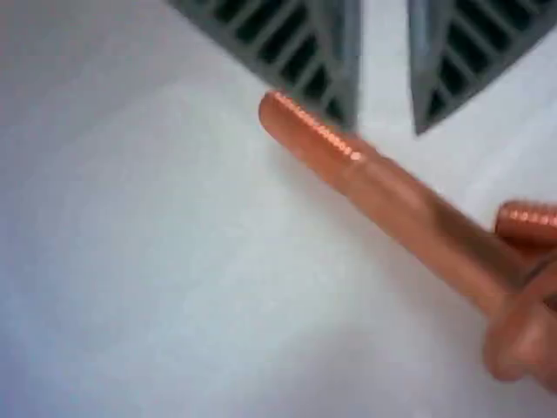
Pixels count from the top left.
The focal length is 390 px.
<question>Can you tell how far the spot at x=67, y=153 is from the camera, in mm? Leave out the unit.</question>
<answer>158</answer>
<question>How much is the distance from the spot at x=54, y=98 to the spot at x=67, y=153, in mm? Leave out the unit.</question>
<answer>21</answer>
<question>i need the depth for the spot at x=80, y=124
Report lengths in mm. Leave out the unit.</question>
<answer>154</answer>
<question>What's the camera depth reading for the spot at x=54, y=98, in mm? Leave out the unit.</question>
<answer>149</answer>
